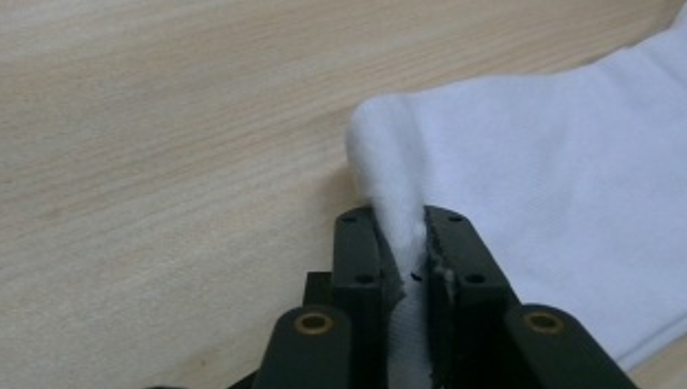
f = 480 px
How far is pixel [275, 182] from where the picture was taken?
12.0 centimetres
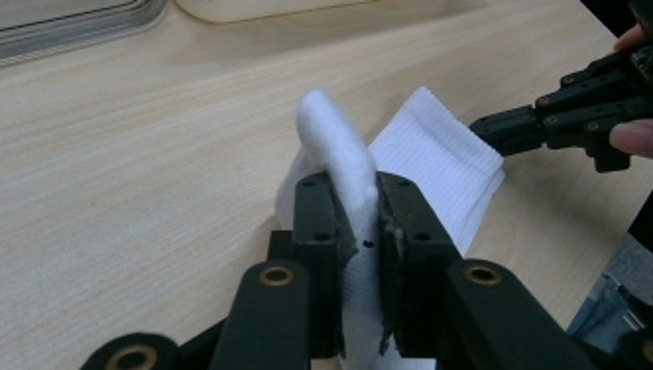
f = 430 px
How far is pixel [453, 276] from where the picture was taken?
6.8 centimetres
